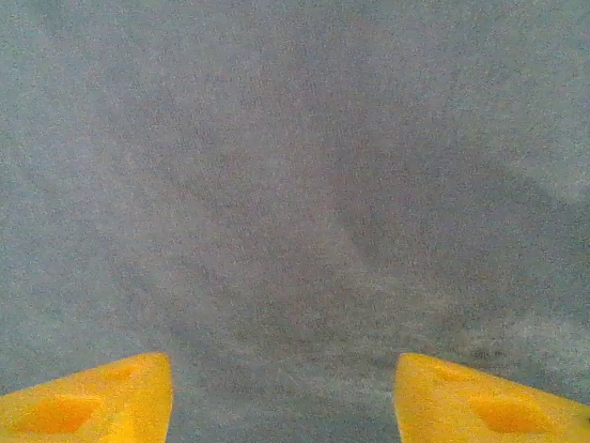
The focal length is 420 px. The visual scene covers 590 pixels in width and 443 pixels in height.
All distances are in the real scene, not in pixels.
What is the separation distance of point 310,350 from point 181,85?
7.7 centimetres

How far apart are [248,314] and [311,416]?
35 mm

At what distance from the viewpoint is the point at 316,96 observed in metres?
0.096

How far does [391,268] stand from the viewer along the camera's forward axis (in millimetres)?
103

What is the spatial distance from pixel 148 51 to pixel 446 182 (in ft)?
0.258

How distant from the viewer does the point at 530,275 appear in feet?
0.315

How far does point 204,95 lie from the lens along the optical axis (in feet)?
0.335

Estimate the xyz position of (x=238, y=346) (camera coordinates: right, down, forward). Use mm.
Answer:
(-16, 36, 120)

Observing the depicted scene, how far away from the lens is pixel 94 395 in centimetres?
7.0

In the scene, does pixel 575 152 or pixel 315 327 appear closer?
pixel 575 152

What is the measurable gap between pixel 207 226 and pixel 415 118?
0.192 ft

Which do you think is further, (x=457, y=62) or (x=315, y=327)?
(x=315, y=327)

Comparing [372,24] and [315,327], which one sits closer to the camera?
[372,24]

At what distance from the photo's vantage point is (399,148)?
0.311 ft

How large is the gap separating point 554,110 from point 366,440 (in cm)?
9.6

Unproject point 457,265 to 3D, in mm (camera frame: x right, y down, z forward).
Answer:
(38, 10, 99)

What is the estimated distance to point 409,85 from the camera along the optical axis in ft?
0.298

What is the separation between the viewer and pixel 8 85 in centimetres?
11.5

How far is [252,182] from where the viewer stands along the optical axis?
0.105 metres

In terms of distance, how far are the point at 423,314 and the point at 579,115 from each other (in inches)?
2.16

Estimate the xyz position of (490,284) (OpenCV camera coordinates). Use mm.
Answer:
(45, 15, 99)
